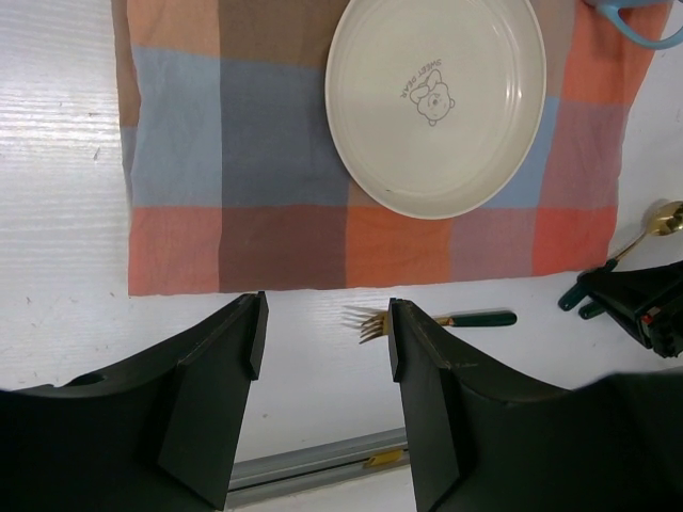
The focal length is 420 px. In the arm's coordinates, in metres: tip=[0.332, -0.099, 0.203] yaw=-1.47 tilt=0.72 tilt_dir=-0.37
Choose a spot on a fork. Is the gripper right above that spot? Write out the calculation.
Fork: pixel (374, 320)
Spot straight below the gripper: (243, 224)
Gap right in the picture ≈ 0.116 m
Gap up in the picture ≈ -0.097 m
Picture right, in the arm's axes = (cos(yaw), sin(yaw)) = (cos(-1.47), sin(-1.47)) = (0.101, -0.995)
Picture up, in the arm's axes = (-sin(yaw), cos(yaw)) = (0.995, 0.101)
Move = gap right · picture right + gap up · picture up = 0.116 · (0.101, -0.995) + (-0.097) · (0.995, 0.101) = (-0.085, -0.125) m
New position = tip + move = (0.332, -0.099) + (-0.085, -0.125) = (0.247, -0.224) m
Distance to move = √((-0.085)² + (-0.125)²) = 0.151 m
Lined up (within 0.02 m)? 0.151 ≥ 0.02, so no
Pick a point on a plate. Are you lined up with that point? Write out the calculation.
Plate: pixel (434, 82)
Spot straight below the gripper: (243, 224)
Gap right in the picture ≈ 0.158 m
Gap up in the picture ≈ 0.110 m
Picture right, in the arm's axes = (cos(yaw), sin(yaw)) = (cos(-1.47), sin(-1.47)) = (0.101, -0.995)
Picture up, in the arm's axes = (-sin(yaw), cos(yaw)) = (0.995, 0.101)
Move = gap right · picture right + gap up · picture up = 0.158 · (0.101, -0.995) + 0.110 · (0.995, 0.101) = (0.125, -0.146) m
New position = tip + move = (0.332, -0.099) + (0.125, -0.146) = (0.457, -0.245) m
Distance to move = √(0.125² + (-0.146)²) = 0.192 m
Lined up (within 0.02 m)? 0.192 ≥ 0.02, so no
